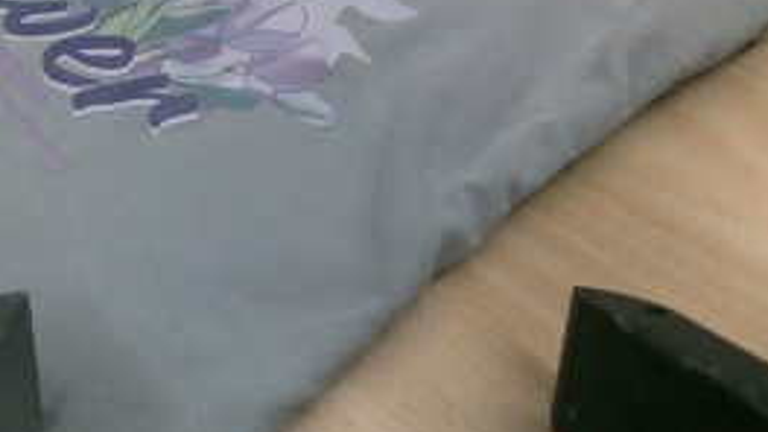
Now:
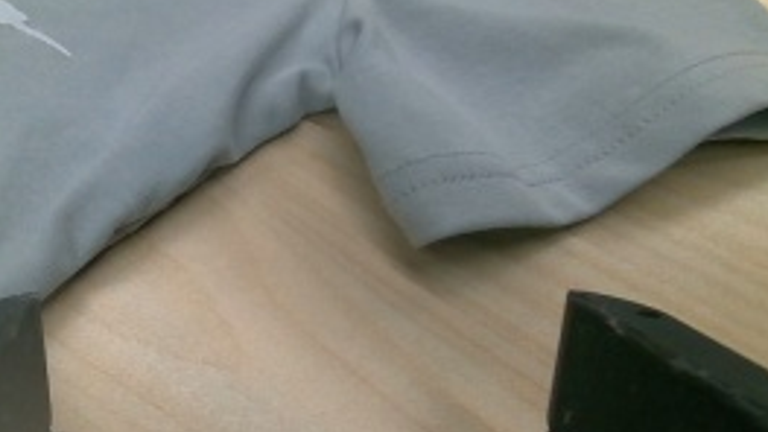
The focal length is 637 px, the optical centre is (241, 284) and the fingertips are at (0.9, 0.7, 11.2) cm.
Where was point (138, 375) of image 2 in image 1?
[701, 230]
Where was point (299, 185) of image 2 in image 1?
out of view
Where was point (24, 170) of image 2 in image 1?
[544, 20]
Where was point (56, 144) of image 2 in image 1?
[570, 1]
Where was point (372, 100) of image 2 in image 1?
out of view
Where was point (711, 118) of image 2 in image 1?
out of view
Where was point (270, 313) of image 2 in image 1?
out of view
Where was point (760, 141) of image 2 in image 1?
out of view
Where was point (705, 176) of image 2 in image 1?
out of view
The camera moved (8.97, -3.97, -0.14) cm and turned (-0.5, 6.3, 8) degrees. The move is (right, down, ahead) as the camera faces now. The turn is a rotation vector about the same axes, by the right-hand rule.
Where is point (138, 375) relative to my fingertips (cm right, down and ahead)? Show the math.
Match in image 1: (701, 230)
Lens distortion: small
Without the rotation = (701, 230) rotated by (0.5, -6.3, -8) degrees = (591, 174)
Parallax in x = 591 - 138 = 453 px
Pixels from centre = 591 - 241 = 350 px
Depth = (focal length * move right - pixels from centre * move ahead) / parallax = (637 * 8.97 - 350 * (-0.14)) / 453 = (5713.89 - (-49)) / 453 = 5762.89 / 453 = 12.7 cm
Right of the camera = (x - centre x) * depth / focal length = (138 - 241) * 12.7 / 637 = -2.1 cm
Down from the camera = (y - centre y) * depth / focal length = (375 - 284) * 12.7 / 637 = 1.8 cm
From the fingertips = (right, down, depth) - fingertips = (-2.1, 1.8, 12.7) - (0.9, 0.7, 11.2) = (-3.0, 1.1, 1.5) cm
Between the fingers? maybe
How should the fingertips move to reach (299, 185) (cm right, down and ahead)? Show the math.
Match in image 1: out of view, so can't triangulate
Estimated depth ~ 14.9 cm
Right of the camera = (x - centre x) * depth / focal length = (299 - 241) * 14.9 / 637 = 1.4 cm
Down from the camera = (y - centre y) * depth / focal length = (185 - 284) * 14.9 / 637 = -2.3 cm
From the fingertips = (right, down, depth) - fingertips = (1.4, -2.3, 14.9) - (0.9, 0.7, 11.2) = (0.5, -3.0, 3.7) cm
Between the fingers? no
